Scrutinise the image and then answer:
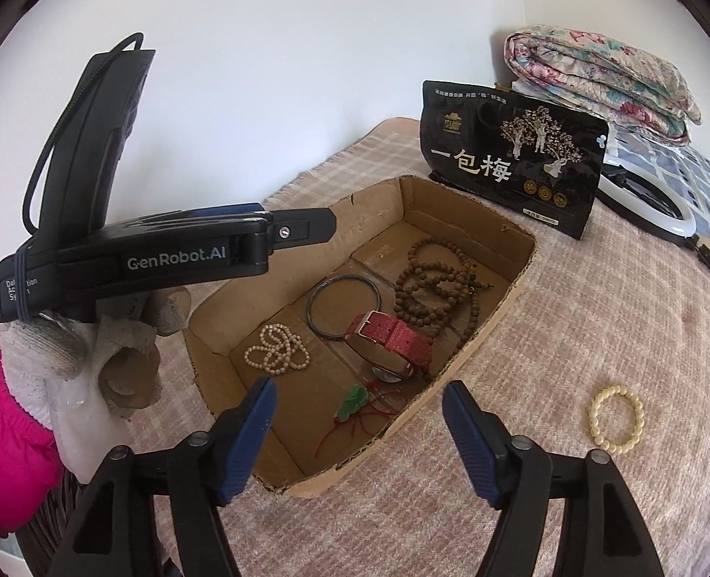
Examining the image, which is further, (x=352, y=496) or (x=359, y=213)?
(x=359, y=213)

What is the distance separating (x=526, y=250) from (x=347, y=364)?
0.175 metres

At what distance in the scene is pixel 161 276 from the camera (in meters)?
0.082

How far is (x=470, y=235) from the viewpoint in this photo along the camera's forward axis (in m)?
0.265

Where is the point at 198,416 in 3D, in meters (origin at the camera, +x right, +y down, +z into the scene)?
(-0.148, 0.118, 0.231)

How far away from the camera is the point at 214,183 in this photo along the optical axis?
38.7 cm

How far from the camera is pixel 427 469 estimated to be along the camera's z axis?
17.0 cm

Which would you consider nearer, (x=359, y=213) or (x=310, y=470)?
(x=310, y=470)

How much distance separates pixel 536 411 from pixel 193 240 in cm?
23.2

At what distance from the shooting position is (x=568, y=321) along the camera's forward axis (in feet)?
0.698

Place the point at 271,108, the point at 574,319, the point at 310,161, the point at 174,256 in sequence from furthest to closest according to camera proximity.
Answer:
the point at 310,161 > the point at 271,108 > the point at 574,319 > the point at 174,256

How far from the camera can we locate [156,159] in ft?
0.995

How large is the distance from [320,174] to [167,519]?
502 millimetres

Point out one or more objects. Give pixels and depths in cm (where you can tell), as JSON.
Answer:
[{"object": "cream bead bracelet", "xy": [616, 418]}, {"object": "red-strapped watch", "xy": [388, 342], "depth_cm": 17.6}]

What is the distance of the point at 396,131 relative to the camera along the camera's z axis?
1.723ft

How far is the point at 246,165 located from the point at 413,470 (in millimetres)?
448

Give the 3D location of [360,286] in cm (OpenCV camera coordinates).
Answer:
(0.5, -0.2, 28.2)

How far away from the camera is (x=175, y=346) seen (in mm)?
293
